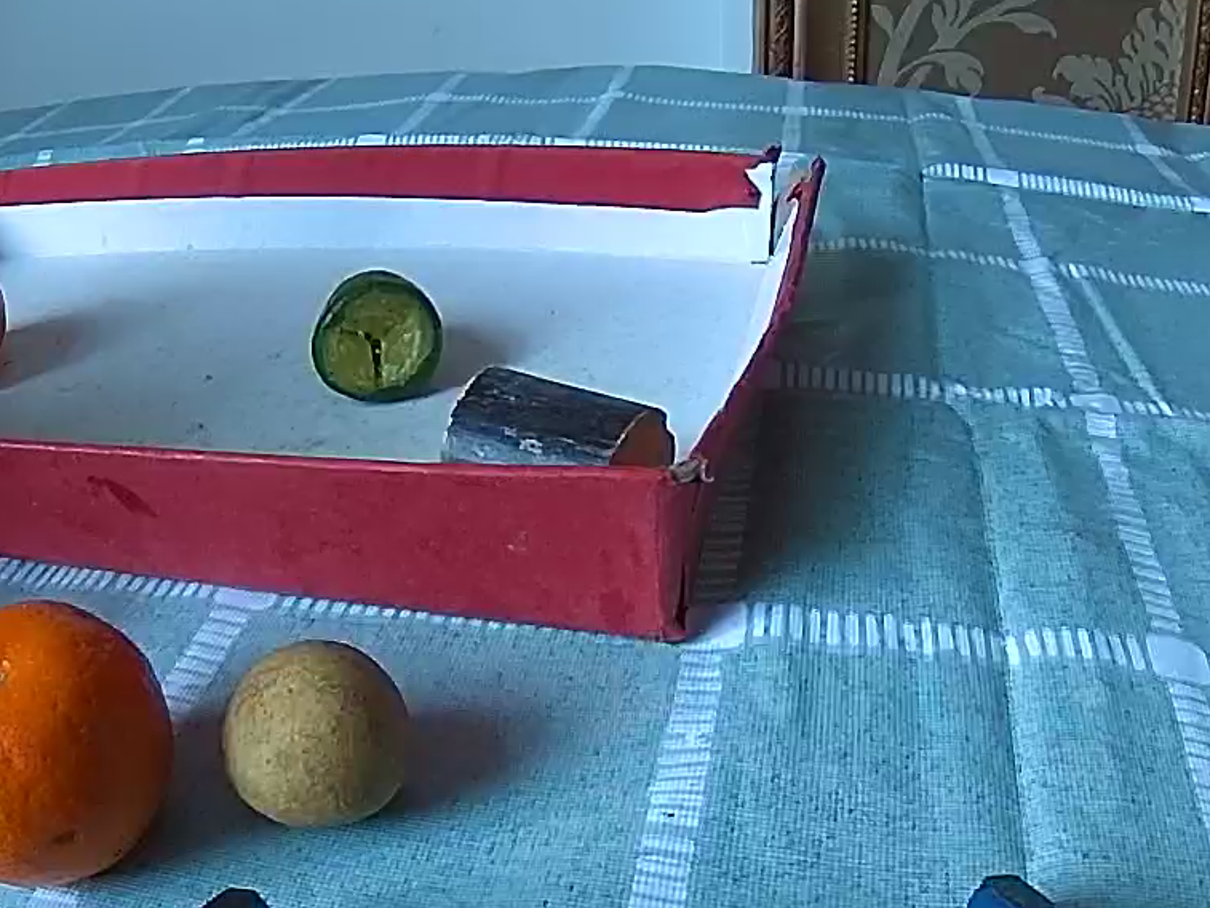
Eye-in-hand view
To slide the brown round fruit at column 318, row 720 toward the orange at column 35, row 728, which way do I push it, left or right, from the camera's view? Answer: left
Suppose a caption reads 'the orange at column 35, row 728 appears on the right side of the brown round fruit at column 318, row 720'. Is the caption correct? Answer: no
